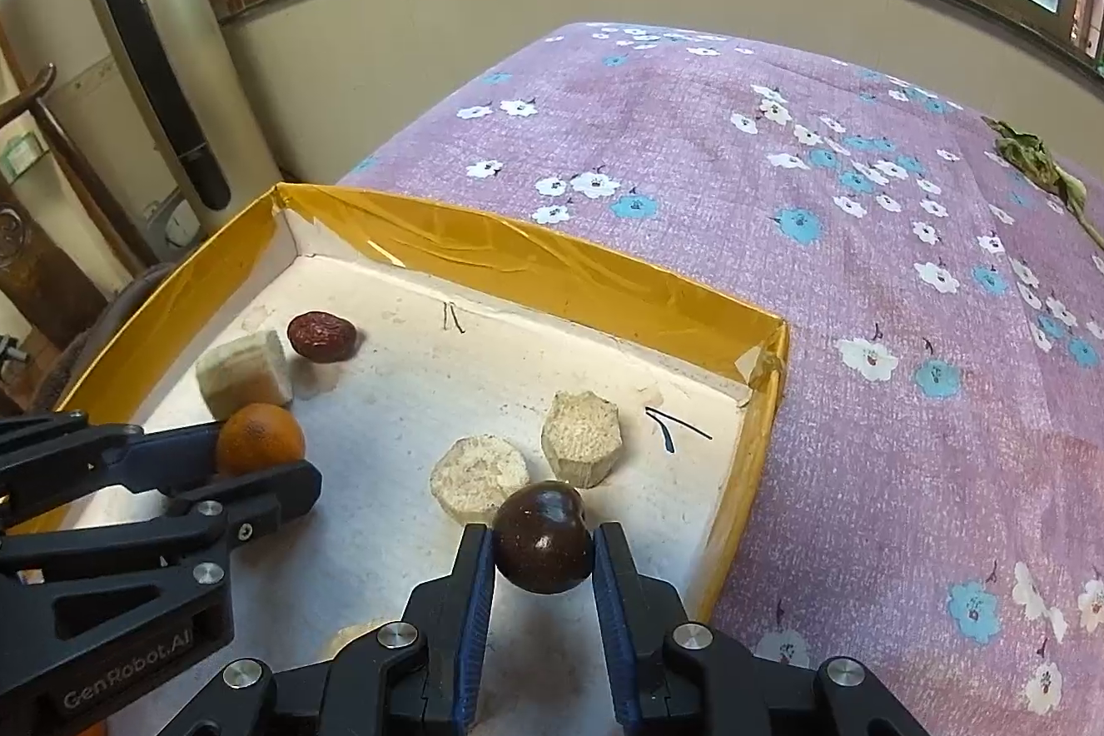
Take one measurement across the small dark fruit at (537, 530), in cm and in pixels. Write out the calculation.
Real span ≈ 2.7 cm
Edges: (527, 486), (553, 592)
Span in the image = √((553 − 527)² + (592 − 486)²) = 109 px
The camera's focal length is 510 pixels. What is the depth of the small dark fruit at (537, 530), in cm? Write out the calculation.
Distance from the camera = focal length × real span / span in the image = 510 × 2.7 / 109 = 12.6 cm
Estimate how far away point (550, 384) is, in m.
0.18
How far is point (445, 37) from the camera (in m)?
1.08
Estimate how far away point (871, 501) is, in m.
0.14
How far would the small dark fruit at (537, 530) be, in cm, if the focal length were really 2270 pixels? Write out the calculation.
Distance from the camera = focal length × real span / span in the image = 2270 × 2.7 / 109 = 56.2 cm
